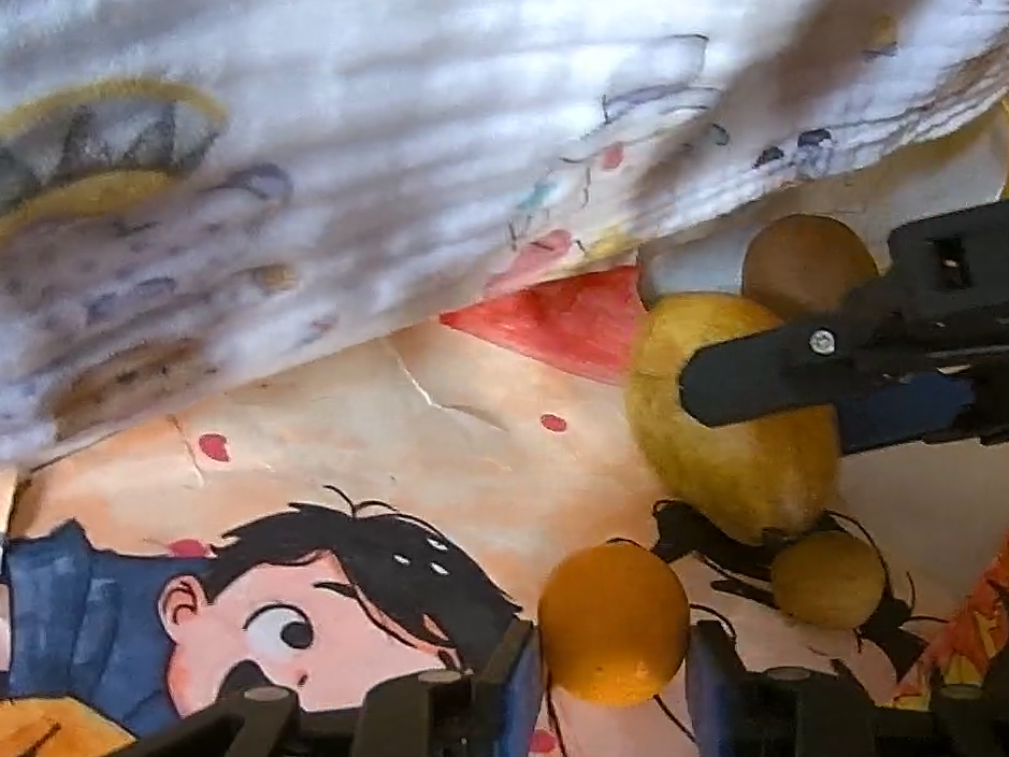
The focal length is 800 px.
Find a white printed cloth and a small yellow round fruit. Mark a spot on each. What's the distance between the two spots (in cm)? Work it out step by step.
White printed cloth: at (339, 27), depth ~ 8.6 cm
Small yellow round fruit: at (827, 581), depth ~ 19.3 cm
Gap across the image ~ 12.3 cm
Depth gap = 19.3 - 8.6 = 10.7 cm
Distance = sqrt(gap across the image**2 + depth gap**2) = sqrt(12.3**2 + 10.7**2) = 16.3 cm
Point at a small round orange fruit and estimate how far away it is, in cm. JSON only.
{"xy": [615, 618], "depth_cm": 14.3}
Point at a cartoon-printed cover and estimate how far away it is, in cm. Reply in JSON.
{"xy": [349, 565], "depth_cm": 17.0}
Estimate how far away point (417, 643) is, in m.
0.164
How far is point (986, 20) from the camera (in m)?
0.233
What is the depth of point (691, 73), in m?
0.142
